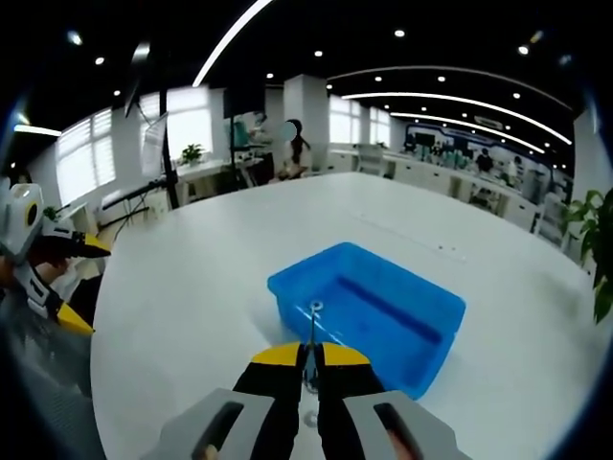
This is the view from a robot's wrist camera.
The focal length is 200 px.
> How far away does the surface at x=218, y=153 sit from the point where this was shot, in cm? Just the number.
372.6
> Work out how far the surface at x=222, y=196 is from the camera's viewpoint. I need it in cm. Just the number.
66.4
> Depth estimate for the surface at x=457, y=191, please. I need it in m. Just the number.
2.231
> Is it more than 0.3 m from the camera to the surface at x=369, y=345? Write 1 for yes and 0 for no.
0
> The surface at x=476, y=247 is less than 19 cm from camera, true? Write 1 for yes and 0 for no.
0
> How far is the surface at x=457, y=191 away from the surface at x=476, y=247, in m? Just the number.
2.677
